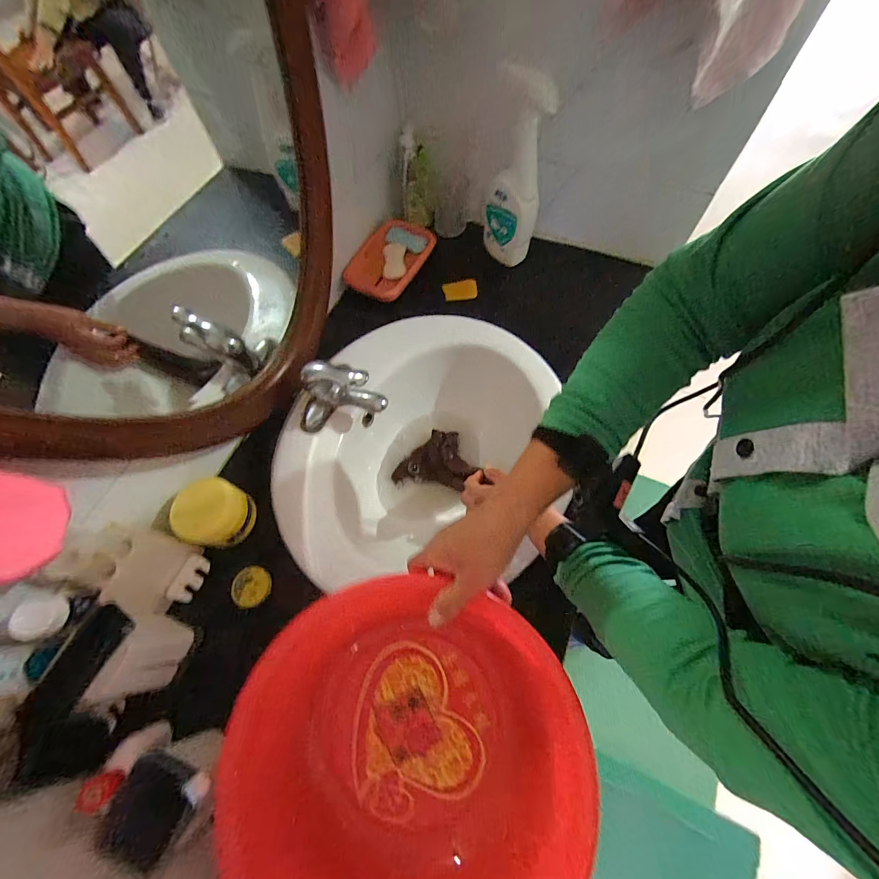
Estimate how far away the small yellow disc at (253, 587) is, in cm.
50.1
